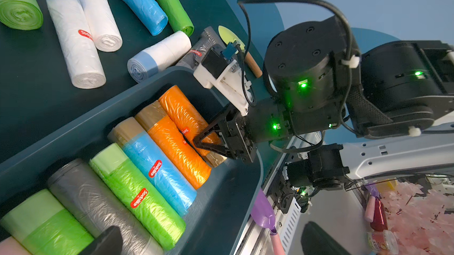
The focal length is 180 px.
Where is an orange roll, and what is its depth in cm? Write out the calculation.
Pixel: (152, 118)
Opposite edges: (144, 107), (205, 181)
Size in pixels = √((205 − 144)² + (181 − 107)²) = 96 px
Real size ≈ 14.2 cm
Distance = focal length × real size / size in pixels = 180 × 14.2 / 96 = 26.6 cm
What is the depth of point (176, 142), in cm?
28.0
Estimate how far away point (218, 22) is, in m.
0.532
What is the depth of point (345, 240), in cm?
55.9
